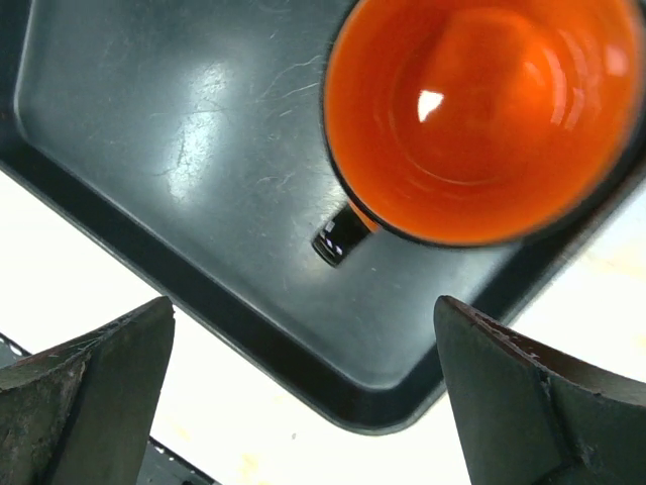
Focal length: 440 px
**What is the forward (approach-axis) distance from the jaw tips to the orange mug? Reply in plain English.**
92 mm forward.

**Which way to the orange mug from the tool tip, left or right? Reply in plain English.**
Right.

